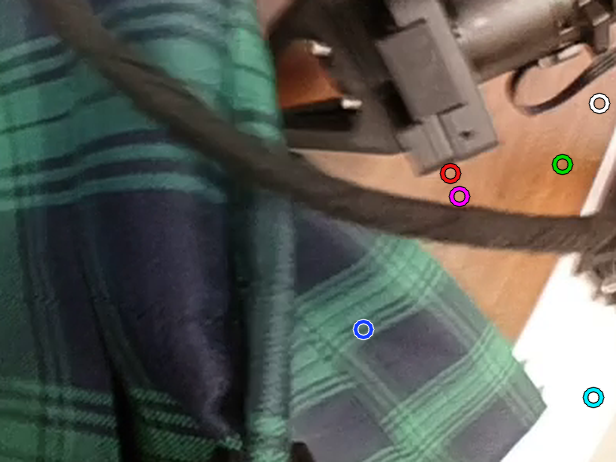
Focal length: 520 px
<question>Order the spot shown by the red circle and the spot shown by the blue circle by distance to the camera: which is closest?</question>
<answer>the spot shown by the blue circle</answer>
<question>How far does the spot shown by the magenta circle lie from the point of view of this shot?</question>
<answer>11.1 inches</answer>
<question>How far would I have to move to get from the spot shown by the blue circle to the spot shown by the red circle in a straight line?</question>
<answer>4.6 inches</answer>
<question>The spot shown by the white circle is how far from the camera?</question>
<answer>13.3 inches</answer>
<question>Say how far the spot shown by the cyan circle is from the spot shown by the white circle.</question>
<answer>8.4 inches</answer>
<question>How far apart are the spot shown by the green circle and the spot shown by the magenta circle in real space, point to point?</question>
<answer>3.8 inches</answer>
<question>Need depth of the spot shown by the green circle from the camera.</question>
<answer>12.6 inches</answer>
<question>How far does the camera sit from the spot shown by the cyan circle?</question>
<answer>13.3 inches</answer>
